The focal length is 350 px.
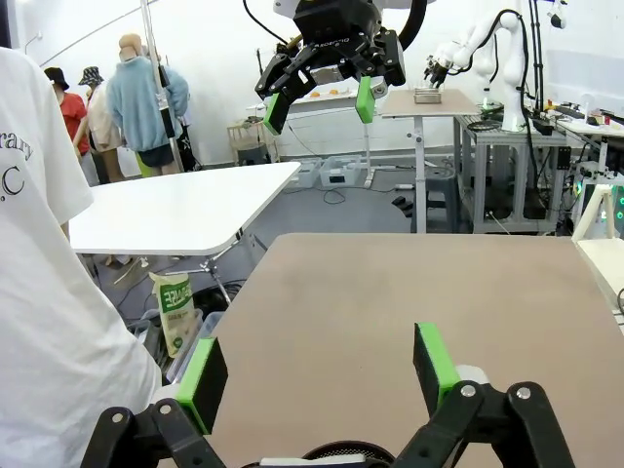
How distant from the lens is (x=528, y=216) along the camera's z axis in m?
2.044

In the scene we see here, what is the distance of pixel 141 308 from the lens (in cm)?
206.6

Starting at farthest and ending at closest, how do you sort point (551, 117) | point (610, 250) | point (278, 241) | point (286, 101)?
point (551, 117)
point (610, 250)
point (278, 241)
point (286, 101)

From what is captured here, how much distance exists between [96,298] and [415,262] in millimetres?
517

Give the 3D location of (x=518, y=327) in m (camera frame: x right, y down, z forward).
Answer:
(0.275, 0.113, 0.411)

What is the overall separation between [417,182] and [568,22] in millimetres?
2877

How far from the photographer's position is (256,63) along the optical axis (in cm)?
369.5

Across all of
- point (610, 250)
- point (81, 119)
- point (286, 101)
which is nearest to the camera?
point (286, 101)

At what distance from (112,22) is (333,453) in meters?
5.525

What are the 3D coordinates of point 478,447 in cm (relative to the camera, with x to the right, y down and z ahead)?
(16.5, 20.3, 28.5)

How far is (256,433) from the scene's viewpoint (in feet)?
1.129

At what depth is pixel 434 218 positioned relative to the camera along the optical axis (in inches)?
96.48

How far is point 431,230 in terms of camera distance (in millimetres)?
2354

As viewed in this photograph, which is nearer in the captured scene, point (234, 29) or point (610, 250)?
point (610, 250)

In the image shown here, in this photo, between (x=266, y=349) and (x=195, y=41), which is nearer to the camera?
(x=266, y=349)

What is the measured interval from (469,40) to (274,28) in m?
2.482

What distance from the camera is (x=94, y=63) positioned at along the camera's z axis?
4.092 metres

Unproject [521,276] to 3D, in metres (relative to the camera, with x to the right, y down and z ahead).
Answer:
(0.333, 0.054, 0.498)

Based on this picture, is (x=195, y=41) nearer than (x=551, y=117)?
No

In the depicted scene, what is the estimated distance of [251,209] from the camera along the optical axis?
87.9 centimetres

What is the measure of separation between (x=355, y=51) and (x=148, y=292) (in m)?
2.275

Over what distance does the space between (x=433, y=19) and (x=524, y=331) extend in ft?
11.928

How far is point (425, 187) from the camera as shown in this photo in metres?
2.237
